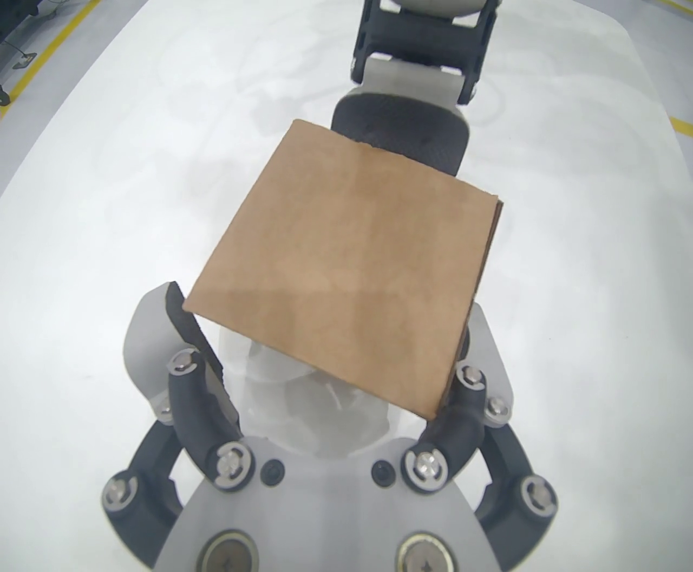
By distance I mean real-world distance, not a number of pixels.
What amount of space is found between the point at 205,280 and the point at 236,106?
0.198 meters

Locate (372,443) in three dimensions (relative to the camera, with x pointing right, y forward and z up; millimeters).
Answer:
(22, 138, -82)

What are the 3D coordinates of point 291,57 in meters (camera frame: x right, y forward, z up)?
(-0.036, 0.224, 0.211)

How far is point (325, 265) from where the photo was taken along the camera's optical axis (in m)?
0.079

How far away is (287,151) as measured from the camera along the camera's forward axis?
93mm

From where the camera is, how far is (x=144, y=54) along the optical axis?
0.222m

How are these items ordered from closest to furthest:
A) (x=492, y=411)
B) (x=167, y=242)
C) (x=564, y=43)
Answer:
(x=492, y=411) < (x=167, y=242) < (x=564, y=43)

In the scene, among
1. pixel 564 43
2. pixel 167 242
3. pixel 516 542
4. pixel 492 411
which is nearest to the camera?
pixel 516 542

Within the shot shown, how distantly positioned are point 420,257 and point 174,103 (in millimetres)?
246

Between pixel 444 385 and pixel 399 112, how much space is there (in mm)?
104

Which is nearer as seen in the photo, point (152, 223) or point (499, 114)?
point (152, 223)

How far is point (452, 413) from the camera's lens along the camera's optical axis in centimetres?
7.2

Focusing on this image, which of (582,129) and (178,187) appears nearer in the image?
(178,187)

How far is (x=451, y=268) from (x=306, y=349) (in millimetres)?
55

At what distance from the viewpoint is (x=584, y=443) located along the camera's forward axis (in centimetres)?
14.2

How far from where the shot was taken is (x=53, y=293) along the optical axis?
0.155m

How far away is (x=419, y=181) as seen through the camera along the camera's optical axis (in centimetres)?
9.7

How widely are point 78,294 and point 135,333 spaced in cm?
12.4

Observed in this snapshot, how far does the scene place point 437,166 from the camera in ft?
0.354

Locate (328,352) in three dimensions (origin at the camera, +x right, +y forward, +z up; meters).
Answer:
(-0.001, 0.080, -0.019)

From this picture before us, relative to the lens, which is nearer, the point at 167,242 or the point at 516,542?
the point at 516,542

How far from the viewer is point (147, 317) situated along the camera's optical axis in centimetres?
8.5

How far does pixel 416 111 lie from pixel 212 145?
0.160m
